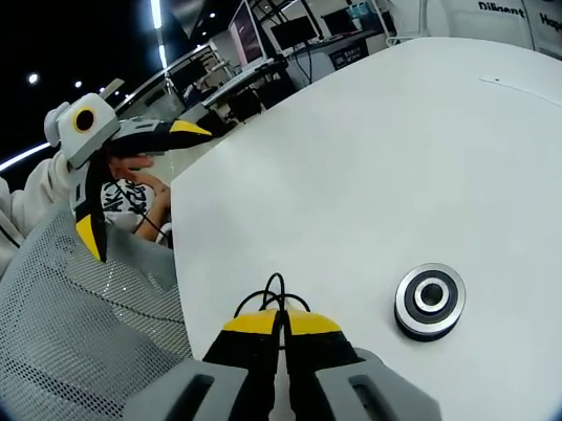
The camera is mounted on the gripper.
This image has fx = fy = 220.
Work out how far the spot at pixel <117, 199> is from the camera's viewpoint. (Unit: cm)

68.3 cm

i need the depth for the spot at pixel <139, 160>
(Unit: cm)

23.1 cm

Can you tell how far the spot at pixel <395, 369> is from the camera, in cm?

8.7 cm

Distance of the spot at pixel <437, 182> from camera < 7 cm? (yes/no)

no

